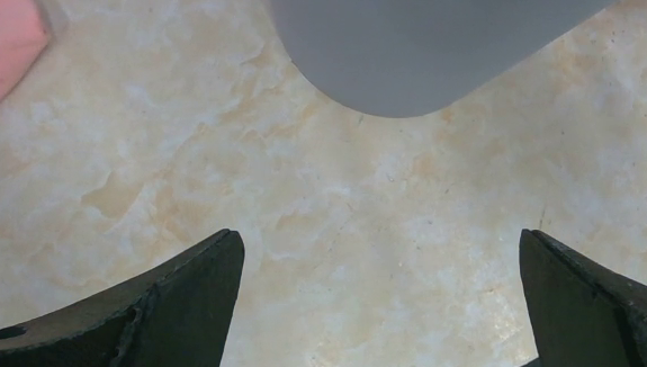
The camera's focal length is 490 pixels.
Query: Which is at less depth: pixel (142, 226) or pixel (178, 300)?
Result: pixel (178, 300)
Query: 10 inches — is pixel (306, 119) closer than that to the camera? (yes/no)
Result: no
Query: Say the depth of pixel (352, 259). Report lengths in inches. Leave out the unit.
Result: 14.6
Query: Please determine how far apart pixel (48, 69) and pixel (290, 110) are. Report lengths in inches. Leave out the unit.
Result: 6.9
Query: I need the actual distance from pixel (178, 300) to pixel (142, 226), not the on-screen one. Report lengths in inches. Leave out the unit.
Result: 10.8
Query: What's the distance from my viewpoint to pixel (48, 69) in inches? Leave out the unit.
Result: 14.8
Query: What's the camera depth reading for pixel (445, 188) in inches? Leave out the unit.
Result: 15.1
